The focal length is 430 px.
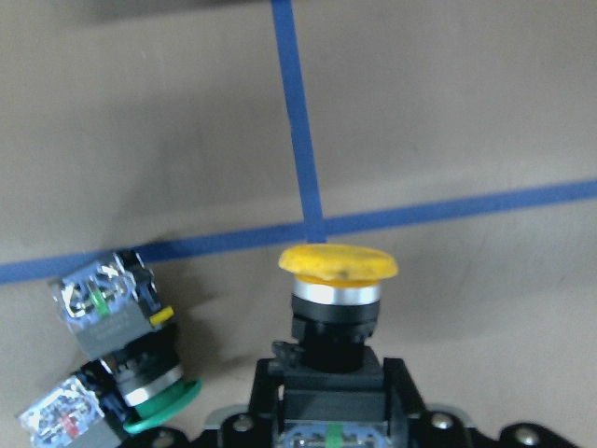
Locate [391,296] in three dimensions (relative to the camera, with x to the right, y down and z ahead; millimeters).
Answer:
(46, 38, 226)

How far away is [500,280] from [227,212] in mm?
147

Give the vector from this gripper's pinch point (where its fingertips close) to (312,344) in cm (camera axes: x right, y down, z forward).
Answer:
(-0.9, -2.1, -2.6)

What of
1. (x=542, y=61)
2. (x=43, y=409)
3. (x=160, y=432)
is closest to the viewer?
(x=160, y=432)

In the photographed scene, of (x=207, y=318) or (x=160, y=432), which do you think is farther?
(x=207, y=318)

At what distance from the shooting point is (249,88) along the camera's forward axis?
8.52 inches

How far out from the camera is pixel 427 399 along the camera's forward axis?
22.9 centimetres

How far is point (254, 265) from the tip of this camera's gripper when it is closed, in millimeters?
80

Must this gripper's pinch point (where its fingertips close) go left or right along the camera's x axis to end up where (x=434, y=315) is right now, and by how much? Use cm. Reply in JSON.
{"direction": "right", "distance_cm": 5.7}

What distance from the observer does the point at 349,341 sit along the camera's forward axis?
13.3cm

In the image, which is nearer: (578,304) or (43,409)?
(43,409)

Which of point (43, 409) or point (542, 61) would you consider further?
point (542, 61)

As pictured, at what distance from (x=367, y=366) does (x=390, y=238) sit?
0.318ft

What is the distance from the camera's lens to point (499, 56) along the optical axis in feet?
0.725

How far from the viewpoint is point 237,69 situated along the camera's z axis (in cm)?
21.5

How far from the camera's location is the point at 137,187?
0.713 feet

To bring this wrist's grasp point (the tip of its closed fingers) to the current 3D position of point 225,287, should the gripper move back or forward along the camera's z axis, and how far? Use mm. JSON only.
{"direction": "forward", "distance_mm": 62}

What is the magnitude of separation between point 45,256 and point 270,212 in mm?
116

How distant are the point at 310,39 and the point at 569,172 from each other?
0.151 meters

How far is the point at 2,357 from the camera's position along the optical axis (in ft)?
0.724

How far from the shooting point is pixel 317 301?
13.3 centimetres

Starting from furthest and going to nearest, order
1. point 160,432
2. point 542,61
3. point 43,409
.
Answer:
point 542,61
point 43,409
point 160,432

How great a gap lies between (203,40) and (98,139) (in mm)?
72

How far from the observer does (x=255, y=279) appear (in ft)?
0.729

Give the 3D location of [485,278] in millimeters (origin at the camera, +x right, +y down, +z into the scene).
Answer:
(96, 29, 227)

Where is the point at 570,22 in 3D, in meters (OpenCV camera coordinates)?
(0.139, -0.104, 0.222)

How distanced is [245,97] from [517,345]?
0.193 metres
